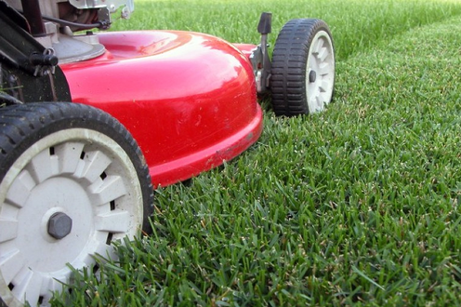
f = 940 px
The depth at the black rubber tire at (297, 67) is 1.79 metres.
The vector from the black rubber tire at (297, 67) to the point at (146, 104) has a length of 0.48 metres.
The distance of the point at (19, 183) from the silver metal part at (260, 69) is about 0.84 metres.
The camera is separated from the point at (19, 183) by 1.10 metres.
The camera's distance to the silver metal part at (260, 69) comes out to 1.86 metres.
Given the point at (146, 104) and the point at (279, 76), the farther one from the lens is the point at (279, 76).
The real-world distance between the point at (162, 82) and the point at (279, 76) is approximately 0.44 metres.
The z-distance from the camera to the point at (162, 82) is 1.41 metres.
